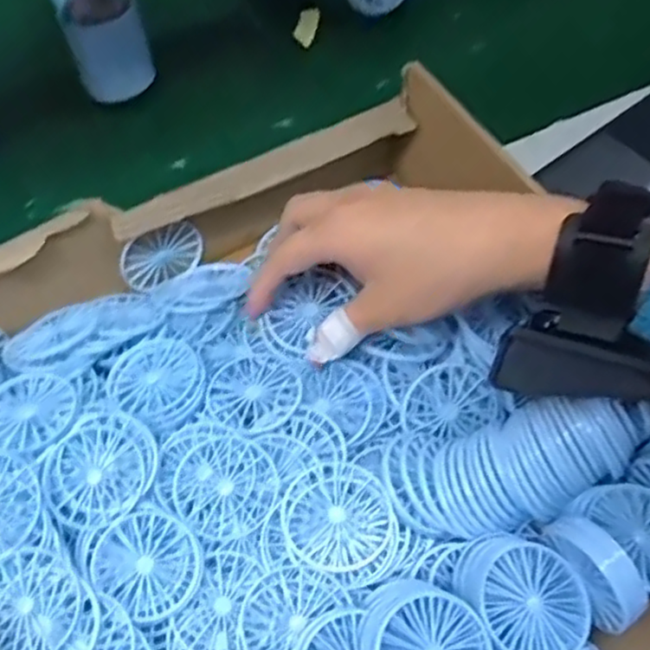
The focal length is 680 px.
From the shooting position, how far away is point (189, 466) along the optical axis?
0.327 m

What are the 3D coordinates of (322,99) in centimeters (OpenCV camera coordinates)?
(-0.4, -16.1, 53.4)

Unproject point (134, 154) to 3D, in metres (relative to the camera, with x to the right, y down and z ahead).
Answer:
(-0.135, -0.117, 0.494)

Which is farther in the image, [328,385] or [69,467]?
[328,385]

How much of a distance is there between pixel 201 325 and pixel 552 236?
191mm

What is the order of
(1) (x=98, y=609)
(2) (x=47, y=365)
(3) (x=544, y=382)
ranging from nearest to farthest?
1. (1) (x=98, y=609)
2. (3) (x=544, y=382)
3. (2) (x=47, y=365)

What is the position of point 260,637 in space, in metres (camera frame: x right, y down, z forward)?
(-0.028, 0.139, 0.284)

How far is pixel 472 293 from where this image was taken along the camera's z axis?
0.318m

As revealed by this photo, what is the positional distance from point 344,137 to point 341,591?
10.20 inches

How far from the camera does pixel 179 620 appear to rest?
0.960ft

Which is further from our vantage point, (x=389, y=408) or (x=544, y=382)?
(x=389, y=408)

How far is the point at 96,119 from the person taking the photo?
51.1 cm

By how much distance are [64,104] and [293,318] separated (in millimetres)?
297

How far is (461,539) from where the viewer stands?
0.317 m

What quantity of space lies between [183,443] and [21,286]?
0.415 feet

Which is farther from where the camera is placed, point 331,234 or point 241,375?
point 241,375

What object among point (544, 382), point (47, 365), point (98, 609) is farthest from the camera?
point (47, 365)

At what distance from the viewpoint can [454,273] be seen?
1.036 feet

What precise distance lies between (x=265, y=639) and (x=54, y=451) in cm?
13.9

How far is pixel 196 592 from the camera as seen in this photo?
29.9 cm

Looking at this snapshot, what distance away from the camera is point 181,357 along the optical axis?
36.7 centimetres

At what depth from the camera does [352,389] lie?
0.362 m
